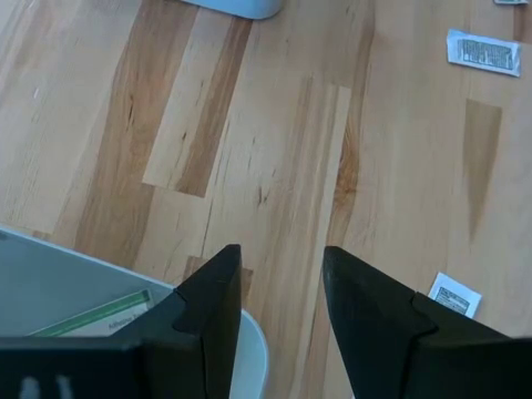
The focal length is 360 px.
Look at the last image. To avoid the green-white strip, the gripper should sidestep right.
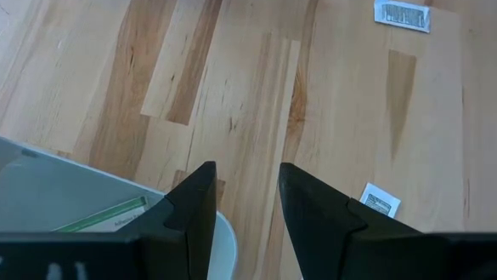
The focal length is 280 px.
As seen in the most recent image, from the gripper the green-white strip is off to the left.
